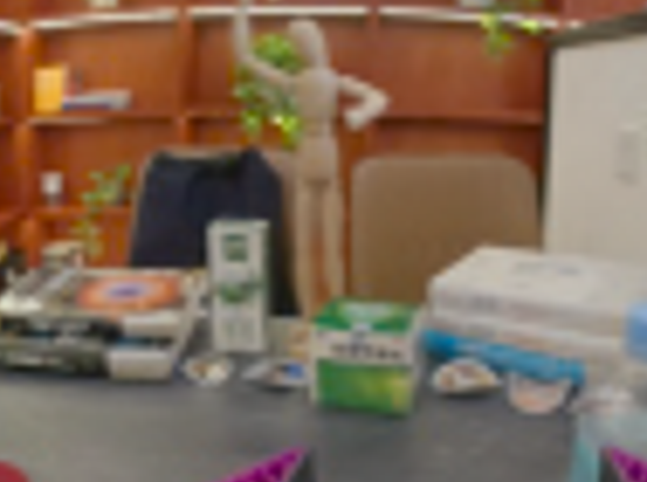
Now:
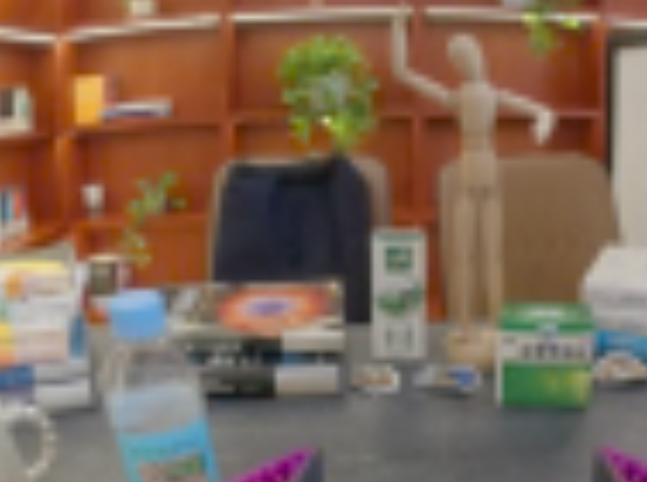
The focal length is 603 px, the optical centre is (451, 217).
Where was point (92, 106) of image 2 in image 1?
[53, 96]
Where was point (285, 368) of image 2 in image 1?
[120, 350]
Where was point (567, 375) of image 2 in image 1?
[384, 378]
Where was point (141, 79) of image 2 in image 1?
[102, 70]
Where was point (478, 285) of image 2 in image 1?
[318, 279]
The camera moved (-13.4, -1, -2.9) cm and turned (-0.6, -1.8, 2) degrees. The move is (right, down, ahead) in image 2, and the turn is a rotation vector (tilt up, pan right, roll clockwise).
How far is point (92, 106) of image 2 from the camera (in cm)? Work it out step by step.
Same point in image 1: (53, 96)
Lens distortion: too large to triangulate
Depth by eye ≈ 222.1 cm
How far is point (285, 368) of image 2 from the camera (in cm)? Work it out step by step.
Same point in image 1: (120, 350)
Lens distortion: too large to triangulate
Depth by eye ≈ 52.6 cm
